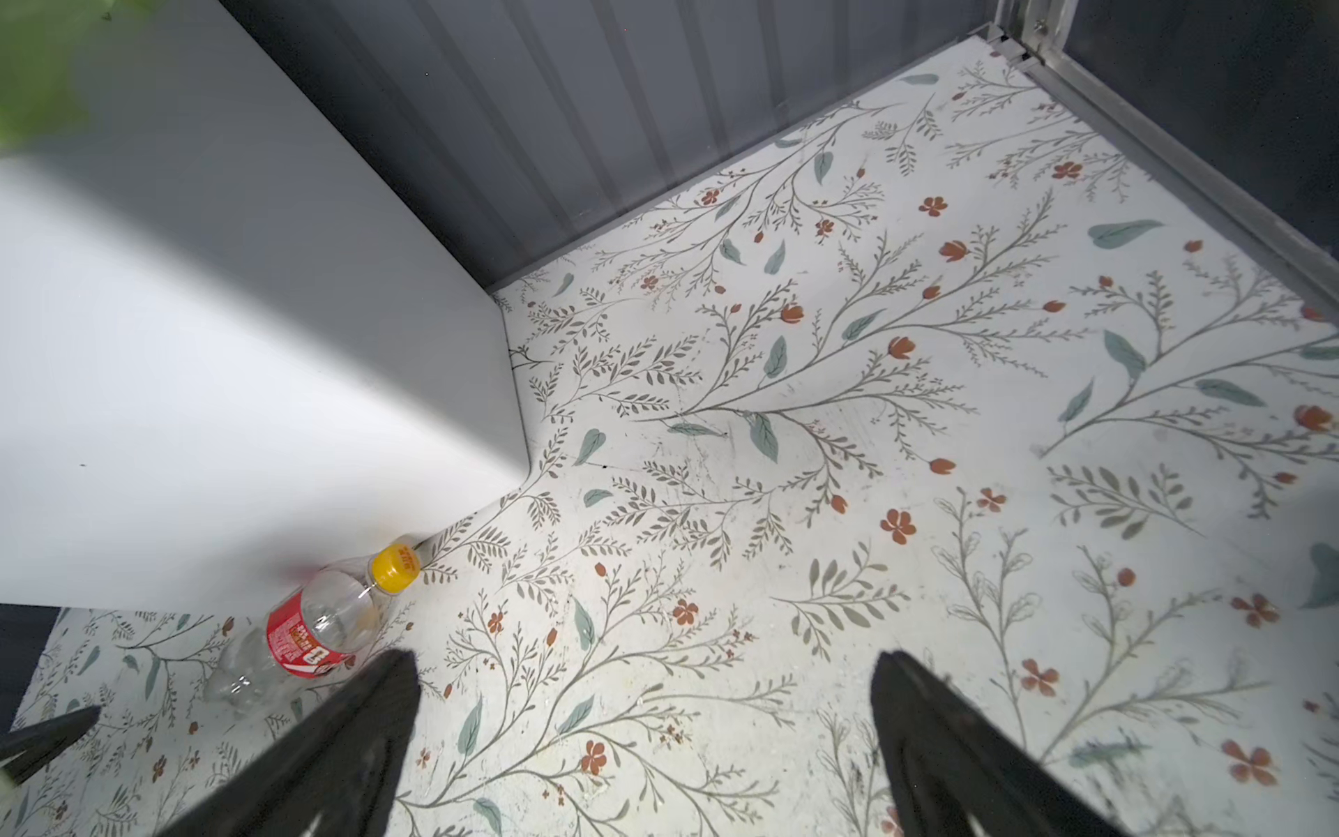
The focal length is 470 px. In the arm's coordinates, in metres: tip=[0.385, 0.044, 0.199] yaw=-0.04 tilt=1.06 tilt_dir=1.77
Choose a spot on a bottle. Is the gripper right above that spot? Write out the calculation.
Bottle: pixel (318, 630)
Going straight down, the gripper lands at: (780, 695)
Error right in the image: about -0.294 m
Error up in the image: about 0.040 m
Image right, in the arm's axes = (cos(yaw), sin(yaw)) = (cos(-0.04), sin(-0.04)) = (0.999, -0.040)
Image up, in the arm's axes = (-sin(yaw), cos(yaw)) = (0.040, 0.999)
Move = error right * image right + error up * image up = -0.294 * (0.999, -0.040) + 0.040 * (0.040, 0.999) = (-0.292, 0.052) m
New position = tip + move = (0.385, 0.044) + (-0.292, 0.052) = (0.093, 0.096) m
Length of the move = sqrt((-0.292)^2 + 0.052^2) = 0.297 m
Lined up (within 0.02 m)? 0.297 >= 0.02, so no
